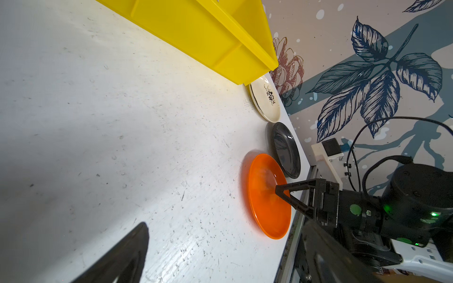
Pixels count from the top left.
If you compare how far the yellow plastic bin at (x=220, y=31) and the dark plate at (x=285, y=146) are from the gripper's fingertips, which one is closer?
The yellow plastic bin
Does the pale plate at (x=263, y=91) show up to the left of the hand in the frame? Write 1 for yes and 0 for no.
0
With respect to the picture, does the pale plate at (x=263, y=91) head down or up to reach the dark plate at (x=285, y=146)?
Down
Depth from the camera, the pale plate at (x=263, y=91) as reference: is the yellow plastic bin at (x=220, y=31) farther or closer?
Closer
